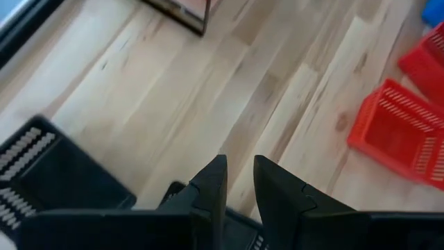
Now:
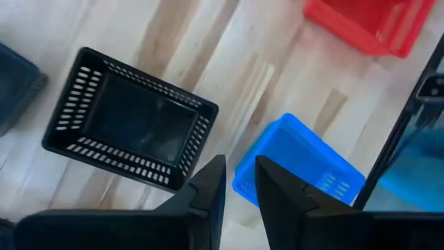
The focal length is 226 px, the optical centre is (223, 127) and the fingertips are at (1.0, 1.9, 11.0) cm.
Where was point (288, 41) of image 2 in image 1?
[335, 165]
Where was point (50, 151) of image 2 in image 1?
out of view
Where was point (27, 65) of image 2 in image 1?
[121, 188]
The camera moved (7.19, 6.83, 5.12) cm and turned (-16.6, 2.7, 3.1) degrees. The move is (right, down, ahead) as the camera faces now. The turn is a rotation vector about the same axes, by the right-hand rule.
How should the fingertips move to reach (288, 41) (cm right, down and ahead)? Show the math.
In image 1: (335, 165)
Lens distortion: small
With the camera's turn undone = (335, 165) rotated by (16.6, -2.7, -3.1) degrees = (322, 93)
Shift in y = 93 - 41 = 52 px
Pixels from centre = 93 - 127 = -34 px
Depth = (focal length * move down - pixels from centre * move ahead) / shift = (226 * 6.83 - (-34) * 5.12) / 52 = (1543.58 - (-174.08)) / 52 = 1717.66 / 52 = 33.0 cm
Right of the camera = (x - centre x) * depth / focal length = (288 - 223) * 33.0 / 226 = 9.5 cm
Down from the camera = (y - centre y) * depth / focal length = (41 - 127) * 33.0 / 226 = -12.6 cm
Offset = (right, down, depth) - fingertips = (9.5, -12.6, 33.0) - (1.0, 1.9, 11.0) = (8.5, -14.5, 22.0) cm
Between the fingers? no
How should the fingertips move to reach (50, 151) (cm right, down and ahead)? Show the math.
In image 1: out of view, so can't triangulate
Depth: about 22.4 cm
Right of the camera: about -17.4 cm
Down from the camera: about 2.4 cm
Offset = (right, down, depth) - fingertips = (-17.4, 2.4, 22.4) - (1.0, 1.9, 11.0) = (-18.4, 0.5, 11.4) cm
Between the fingers? no
